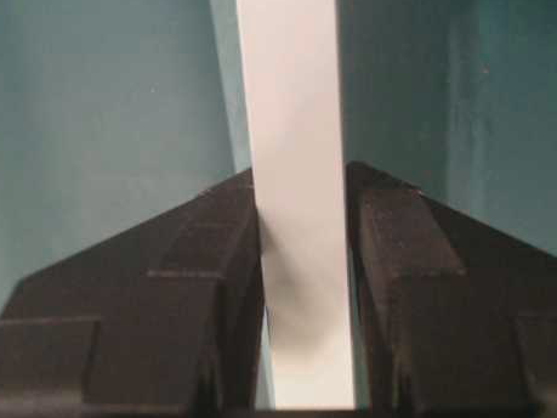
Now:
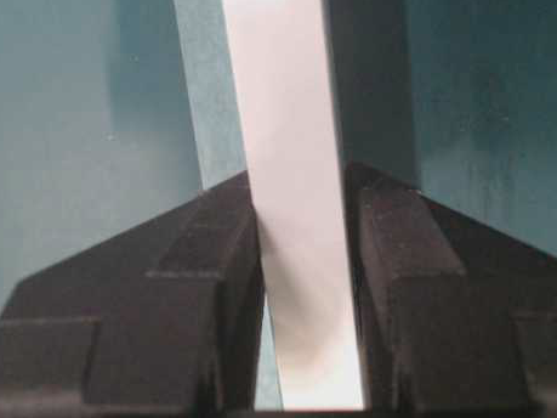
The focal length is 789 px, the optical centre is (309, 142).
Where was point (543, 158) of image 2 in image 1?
[518, 104]
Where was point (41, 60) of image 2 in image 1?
[96, 26]
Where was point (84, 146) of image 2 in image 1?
[131, 99]
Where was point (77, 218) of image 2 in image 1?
[125, 160]
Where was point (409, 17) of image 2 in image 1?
out of view
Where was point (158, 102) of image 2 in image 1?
[194, 60]
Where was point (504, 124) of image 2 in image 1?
[484, 75]
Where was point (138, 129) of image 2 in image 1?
[177, 83]
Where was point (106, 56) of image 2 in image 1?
[150, 22]
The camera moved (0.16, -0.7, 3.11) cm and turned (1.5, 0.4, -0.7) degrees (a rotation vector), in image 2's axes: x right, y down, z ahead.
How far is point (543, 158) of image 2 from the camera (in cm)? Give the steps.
Match in image 1: (518, 104)
Lens distortion: small
With the camera's turn undone = (518, 104) rotated by (-1.5, -0.4, 0.7) degrees = (512, 127)
Disparity in x = 512 - 543 = -31 px
Pixels from centre = 512 - 309 = 203 px
Depth = (focal length * move right - pixels from centre * move ahead) / disparity = (789 * 0.16 - 203 * 3.11) / (-31) = (126.24 - 631.33) / (-31) = -505.09 / (-31) = 16.3 cm
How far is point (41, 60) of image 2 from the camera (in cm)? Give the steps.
Match in image 1: (96, 26)
Lens distortion: small
With the camera's turn undone = (96, 26) rotated by (-1.5, -0.4, 0.7) degrees = (92, 44)
Disparity in x = 92 - 41 = 51 px
Pixels from centre = 92 - 309 = -217 px
Depth = (focal length * move right - pixels from centre * move ahead) / disparity = (789 * 0.16 - (-217) * 3.11) / 51 = (126.24 - (-674.87)) / 51 = 801.11 / 51 = 15.7 cm
